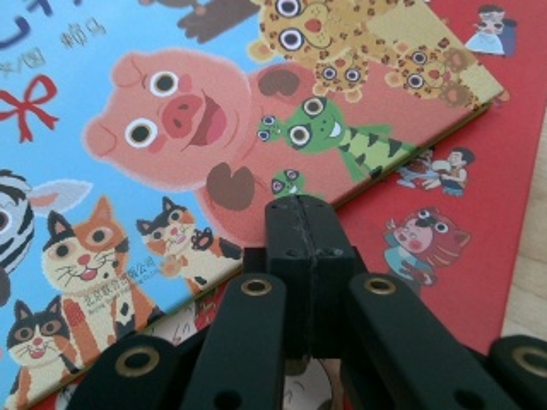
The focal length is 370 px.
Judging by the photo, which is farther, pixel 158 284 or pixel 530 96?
pixel 530 96

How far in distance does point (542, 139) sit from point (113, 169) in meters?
0.143

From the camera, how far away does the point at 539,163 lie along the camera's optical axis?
0.421 feet

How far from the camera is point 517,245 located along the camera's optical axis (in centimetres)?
10.7

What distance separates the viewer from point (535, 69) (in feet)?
0.447

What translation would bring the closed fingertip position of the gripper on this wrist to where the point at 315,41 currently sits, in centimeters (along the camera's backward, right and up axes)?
(-0.4, 0.7, 5.8)

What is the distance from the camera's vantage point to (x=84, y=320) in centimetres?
8.6

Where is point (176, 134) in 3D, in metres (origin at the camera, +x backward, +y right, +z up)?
(-0.102, -0.027, 0.020)

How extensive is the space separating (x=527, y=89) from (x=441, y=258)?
0.074 m

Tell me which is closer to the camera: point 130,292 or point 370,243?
point 130,292

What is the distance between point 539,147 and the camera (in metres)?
0.131

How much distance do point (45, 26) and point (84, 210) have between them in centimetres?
7.1

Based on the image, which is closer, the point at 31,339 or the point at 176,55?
the point at 31,339

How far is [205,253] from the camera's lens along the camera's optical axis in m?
0.091

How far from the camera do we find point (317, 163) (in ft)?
0.326

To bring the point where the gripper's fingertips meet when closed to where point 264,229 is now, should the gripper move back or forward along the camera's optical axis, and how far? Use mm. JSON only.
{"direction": "back", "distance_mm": 19}

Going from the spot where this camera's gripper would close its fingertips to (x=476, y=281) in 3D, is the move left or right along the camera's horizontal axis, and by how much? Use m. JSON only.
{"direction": "right", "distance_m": 0.050}

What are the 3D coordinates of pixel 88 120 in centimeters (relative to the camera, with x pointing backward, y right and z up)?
(-10.4, -5.3, 2.4)

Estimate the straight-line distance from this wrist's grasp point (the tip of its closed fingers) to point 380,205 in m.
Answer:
0.029

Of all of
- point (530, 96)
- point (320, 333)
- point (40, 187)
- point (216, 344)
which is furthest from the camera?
point (530, 96)

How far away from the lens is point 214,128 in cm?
10.3

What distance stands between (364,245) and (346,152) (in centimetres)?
3.0

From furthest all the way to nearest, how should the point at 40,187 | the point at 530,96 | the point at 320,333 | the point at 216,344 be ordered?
the point at 530,96 > the point at 40,187 > the point at 320,333 > the point at 216,344

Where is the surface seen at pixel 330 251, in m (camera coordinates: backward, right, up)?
(-0.073, 0.011, -0.009)

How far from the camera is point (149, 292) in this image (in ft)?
0.289

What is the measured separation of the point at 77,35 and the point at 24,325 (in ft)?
0.296

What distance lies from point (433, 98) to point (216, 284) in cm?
7.9
